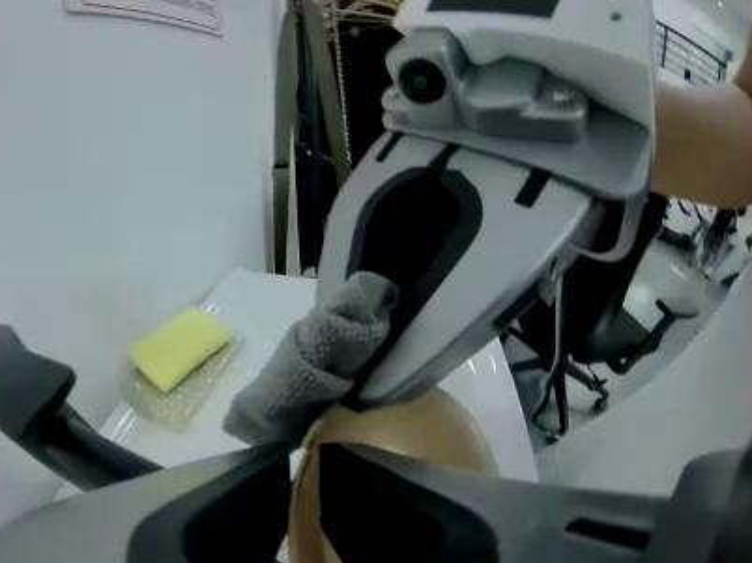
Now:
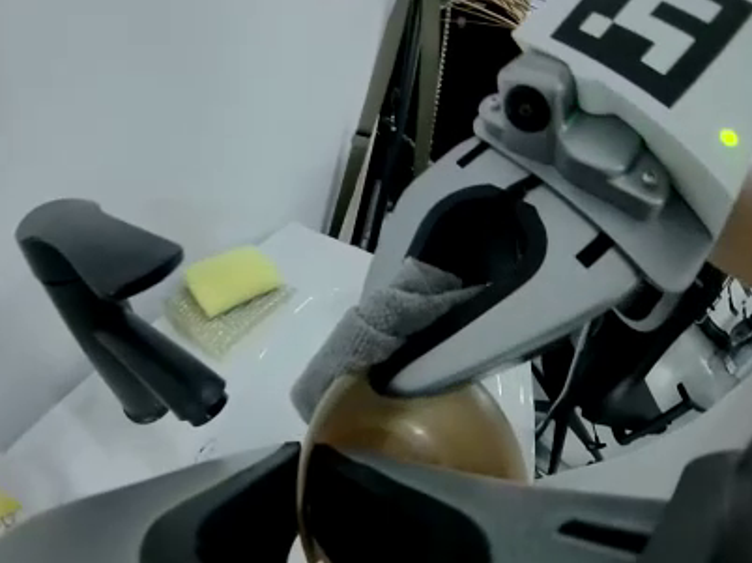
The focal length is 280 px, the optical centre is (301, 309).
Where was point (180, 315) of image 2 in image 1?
[137, 397]
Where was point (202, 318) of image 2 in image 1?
[159, 395]
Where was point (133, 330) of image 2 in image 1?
[76, 436]
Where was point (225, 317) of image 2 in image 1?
[181, 387]
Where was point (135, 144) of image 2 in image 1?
[49, 245]
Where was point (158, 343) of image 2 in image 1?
[97, 445]
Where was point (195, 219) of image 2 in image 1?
[130, 298]
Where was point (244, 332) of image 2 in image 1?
[203, 397]
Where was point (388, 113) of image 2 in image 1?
[301, 139]
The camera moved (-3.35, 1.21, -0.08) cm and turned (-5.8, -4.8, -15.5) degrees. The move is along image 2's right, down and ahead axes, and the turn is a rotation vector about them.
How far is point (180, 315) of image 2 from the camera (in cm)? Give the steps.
Match in image 1: (137, 397)
Lens distortion: too large to triangulate
Estimated depth ~ 27.7 cm
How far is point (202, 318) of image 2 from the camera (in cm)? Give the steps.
Match in image 1: (159, 395)
Lens distortion: too large to triangulate
Estimated depth ~ 27.4 cm
